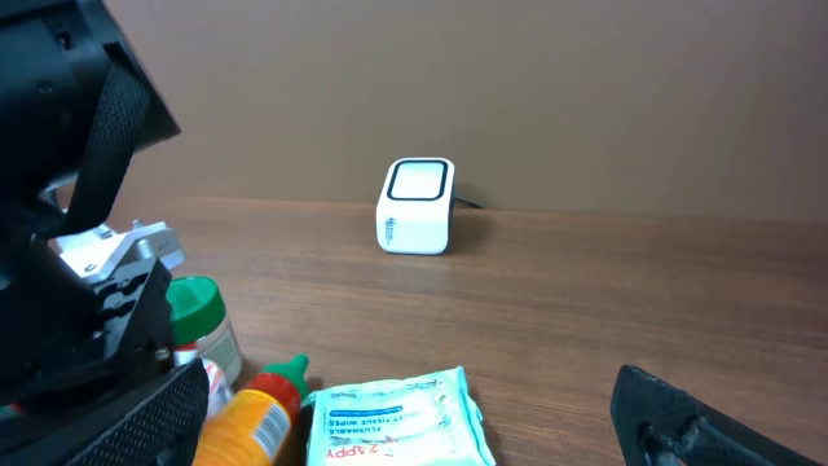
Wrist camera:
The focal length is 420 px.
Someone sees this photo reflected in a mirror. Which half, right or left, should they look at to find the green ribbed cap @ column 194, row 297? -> right
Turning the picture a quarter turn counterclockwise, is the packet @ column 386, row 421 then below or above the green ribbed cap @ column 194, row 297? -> above
